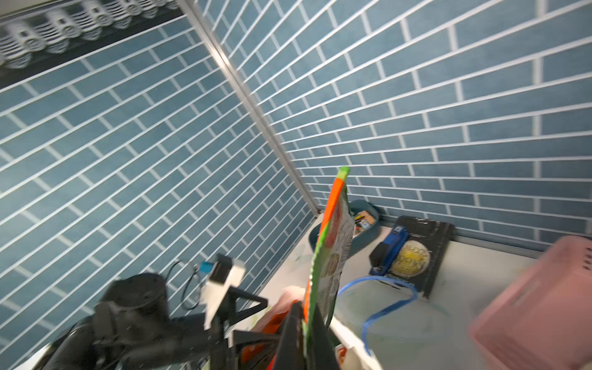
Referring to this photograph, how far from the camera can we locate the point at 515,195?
41.1 centimetres

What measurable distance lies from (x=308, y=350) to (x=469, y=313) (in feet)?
1.74

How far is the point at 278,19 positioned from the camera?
0.50m

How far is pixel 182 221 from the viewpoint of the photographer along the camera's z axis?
2.224ft

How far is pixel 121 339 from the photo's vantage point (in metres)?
0.27

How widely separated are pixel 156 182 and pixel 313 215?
65.2 cm

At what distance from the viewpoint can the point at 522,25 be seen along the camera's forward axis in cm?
27.3

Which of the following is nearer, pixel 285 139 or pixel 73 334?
pixel 73 334

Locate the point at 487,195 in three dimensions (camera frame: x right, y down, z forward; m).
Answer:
(0.408, 0.008, 0.448)

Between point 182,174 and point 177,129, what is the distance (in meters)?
0.13

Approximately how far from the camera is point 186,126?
667 mm

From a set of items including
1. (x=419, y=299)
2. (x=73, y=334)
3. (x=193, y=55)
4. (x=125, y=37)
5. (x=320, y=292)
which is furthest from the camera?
(x=193, y=55)

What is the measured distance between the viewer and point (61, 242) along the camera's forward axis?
0.52 metres

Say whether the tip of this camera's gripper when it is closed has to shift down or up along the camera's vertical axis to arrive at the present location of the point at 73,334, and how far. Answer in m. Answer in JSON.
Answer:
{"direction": "down", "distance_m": 0.122}

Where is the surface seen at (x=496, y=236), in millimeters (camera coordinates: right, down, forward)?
(471, 99, 493)

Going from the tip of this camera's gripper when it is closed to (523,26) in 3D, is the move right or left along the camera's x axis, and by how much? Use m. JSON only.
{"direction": "right", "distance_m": 0.295}

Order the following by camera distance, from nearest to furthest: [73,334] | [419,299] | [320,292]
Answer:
1. [320,292]
2. [73,334]
3. [419,299]

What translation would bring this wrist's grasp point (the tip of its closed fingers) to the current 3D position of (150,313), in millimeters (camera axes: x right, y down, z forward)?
(-199, 101, 181)

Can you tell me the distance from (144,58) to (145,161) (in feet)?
0.89

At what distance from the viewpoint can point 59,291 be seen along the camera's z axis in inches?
20.39

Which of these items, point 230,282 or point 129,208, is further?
point 129,208

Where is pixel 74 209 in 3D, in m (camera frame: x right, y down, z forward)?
(-0.567, 0.042, 0.525)

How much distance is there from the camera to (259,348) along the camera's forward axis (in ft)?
1.00

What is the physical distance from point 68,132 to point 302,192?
29.51 inches

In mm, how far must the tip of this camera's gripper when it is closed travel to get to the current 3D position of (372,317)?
498

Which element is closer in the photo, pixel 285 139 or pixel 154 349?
pixel 154 349

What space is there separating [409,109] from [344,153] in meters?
0.24
